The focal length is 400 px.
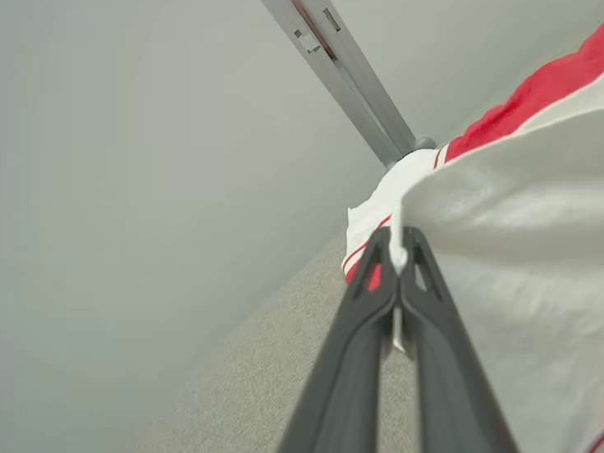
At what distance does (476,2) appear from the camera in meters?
0.63

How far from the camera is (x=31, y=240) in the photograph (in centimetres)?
64.0

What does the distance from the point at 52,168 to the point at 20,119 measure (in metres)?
0.07

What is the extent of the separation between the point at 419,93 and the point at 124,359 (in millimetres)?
690

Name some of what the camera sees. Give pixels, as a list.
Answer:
- white cloth (570, 264)

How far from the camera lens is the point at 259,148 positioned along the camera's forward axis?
2.155 ft

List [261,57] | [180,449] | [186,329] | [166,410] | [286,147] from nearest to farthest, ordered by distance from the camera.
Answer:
[180,449]
[166,410]
[261,57]
[286,147]
[186,329]

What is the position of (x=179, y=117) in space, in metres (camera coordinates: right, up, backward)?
(-0.173, 0.157, -0.614)

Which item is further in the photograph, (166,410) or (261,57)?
(261,57)

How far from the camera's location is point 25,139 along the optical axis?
23.05 inches

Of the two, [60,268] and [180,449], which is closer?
[180,449]

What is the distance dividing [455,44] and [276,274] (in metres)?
0.52

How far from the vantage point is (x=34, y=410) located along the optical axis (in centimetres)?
75.1

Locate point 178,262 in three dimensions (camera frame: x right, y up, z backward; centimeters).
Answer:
(-19.7, -5.8, -70.4)

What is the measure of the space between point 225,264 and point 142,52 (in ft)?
1.13

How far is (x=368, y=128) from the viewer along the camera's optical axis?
2.239 ft

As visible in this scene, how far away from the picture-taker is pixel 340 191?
72.0 centimetres

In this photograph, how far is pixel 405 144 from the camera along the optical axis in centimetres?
71.1
